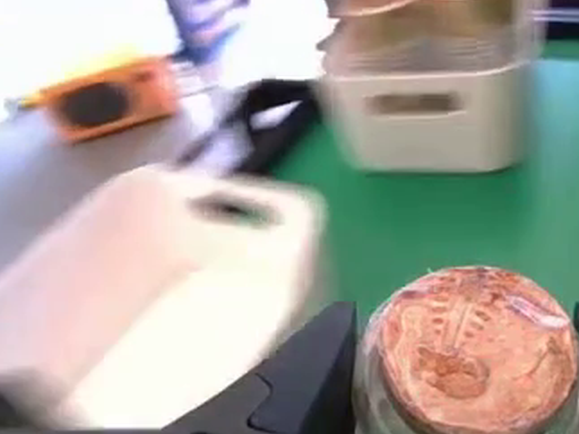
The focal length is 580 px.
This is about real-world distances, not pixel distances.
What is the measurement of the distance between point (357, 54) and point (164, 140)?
2.019 m

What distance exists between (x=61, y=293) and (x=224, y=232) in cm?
9.0

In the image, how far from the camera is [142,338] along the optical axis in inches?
14.22

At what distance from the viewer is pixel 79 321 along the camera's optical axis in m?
0.344

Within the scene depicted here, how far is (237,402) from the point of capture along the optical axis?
0.068 meters

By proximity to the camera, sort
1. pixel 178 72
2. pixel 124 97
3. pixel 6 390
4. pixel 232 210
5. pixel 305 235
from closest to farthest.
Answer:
pixel 6 390 < pixel 305 235 < pixel 232 210 < pixel 124 97 < pixel 178 72

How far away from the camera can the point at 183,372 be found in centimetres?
33.4

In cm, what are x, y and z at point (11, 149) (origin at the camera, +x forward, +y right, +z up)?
(262.4, -111.9, 27.5)

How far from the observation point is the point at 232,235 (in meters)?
0.346

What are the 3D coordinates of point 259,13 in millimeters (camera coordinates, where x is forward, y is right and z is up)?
(2956, -138, 1006)

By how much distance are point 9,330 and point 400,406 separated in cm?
28.2

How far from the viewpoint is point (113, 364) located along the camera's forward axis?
1.156 feet

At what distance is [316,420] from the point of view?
0.070 metres

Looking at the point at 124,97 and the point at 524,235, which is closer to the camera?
the point at 524,235

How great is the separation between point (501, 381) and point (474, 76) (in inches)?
11.42

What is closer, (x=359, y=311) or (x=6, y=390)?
(x=6, y=390)

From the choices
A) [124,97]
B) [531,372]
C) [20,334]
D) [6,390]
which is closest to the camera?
[531,372]

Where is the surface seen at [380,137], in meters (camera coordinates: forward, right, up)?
(0.395, 0.063, 0.055)

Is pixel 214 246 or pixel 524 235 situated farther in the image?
pixel 214 246

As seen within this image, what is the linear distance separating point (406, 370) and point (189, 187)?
10.91 inches

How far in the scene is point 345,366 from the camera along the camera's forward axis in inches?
3.31

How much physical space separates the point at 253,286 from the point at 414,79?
0.524 feet

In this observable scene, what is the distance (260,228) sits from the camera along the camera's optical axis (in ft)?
1.083
